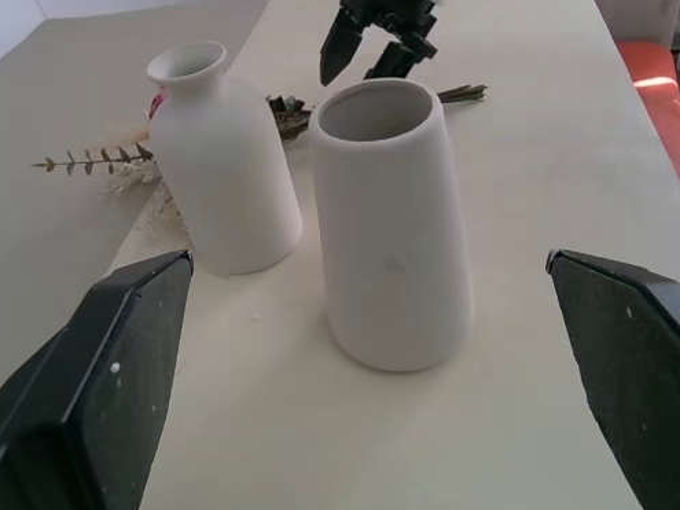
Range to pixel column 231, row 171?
32.1 centimetres
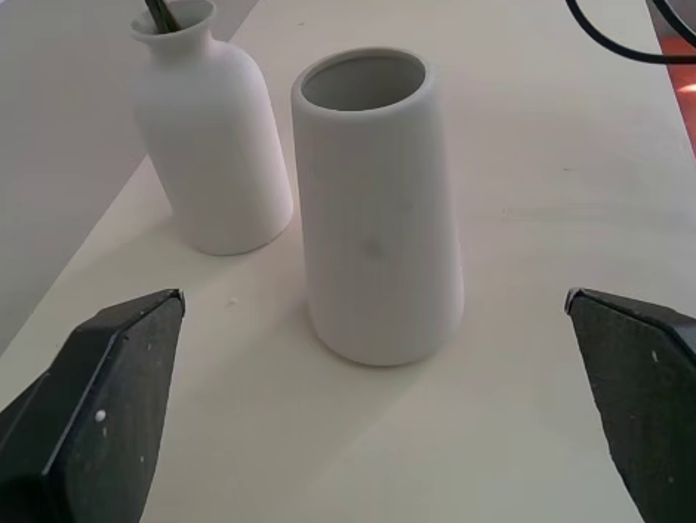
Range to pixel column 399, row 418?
27.7 centimetres
